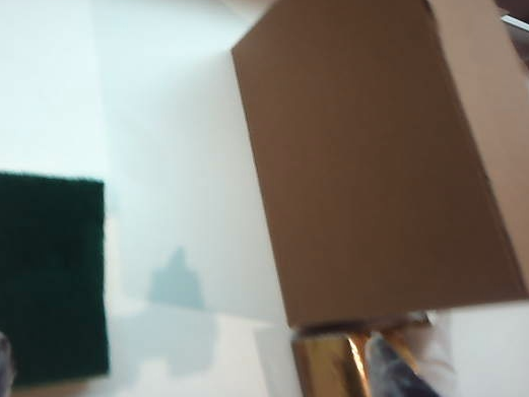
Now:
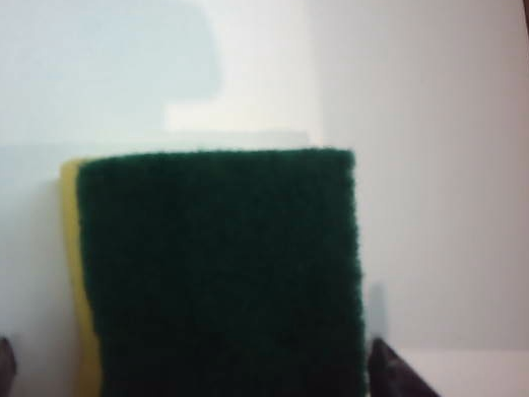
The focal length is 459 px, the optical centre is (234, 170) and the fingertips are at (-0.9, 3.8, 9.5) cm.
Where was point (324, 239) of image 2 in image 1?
[84, 217]
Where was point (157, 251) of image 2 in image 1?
out of view
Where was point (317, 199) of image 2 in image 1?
[82, 199]
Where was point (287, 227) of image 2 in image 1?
[65, 209]
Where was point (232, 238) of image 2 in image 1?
[35, 210]
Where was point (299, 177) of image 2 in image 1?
[75, 190]
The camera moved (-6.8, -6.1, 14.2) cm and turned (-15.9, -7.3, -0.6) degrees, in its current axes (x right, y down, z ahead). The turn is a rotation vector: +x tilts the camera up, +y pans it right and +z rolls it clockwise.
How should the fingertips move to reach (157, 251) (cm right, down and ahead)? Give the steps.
In image 1: out of view, so can't triangulate
Estimated depth ≈ 9.8 cm
Right of the camera = (x − centre x) × depth / focal length = (157 − 234) × 9.8 / 459 = -1.6 cm
Down from the camera = (y − centre y) × depth / focal length = (251 − 170) × 9.8 / 459 = 1.7 cm
Offset = (right, down, depth) − fingertips = (-1.6, 1.7, 9.8) − (-0.9, 3.8, 9.5) = (-0.7, -2.1, 0.3) cm
Between the fingers? maybe
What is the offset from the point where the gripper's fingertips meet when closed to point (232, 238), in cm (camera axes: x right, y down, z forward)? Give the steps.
In image 1: (35, 210)
Lens distortion: small
Without the rotation = (35, 210) rotated by (15.9, 7.3, 0.6) degrees = (99, 81)
Disparity in y = 81 − 238 = -157 px
Pixels from centre = 81 − 170 = -89 px
Depth = (focal length × move down − pixels from centre × move ahead) / disparity = (459 × (-6.1) − (-89) × 14.2) / (-157) = (-2799.9 − (-1263.8)) / (-157) = -1536.1 / (-157) = 9.8 cm
Right of the camera = (x − centre x) × depth / focal length = (232 − 234) × 9.8 / 459 = 0.0 cm
Down from the camera = (y − centre y) × depth / focal length = (238 − 170) × 9.8 / 459 = 1.5 cm
Offset = (right, down, depth) − fingertips = (0.0, 1.5, 9.8) − (-0.9, 3.8, 9.5) = (0.9, -2.3, 0.3) cm
Between the fingers? no
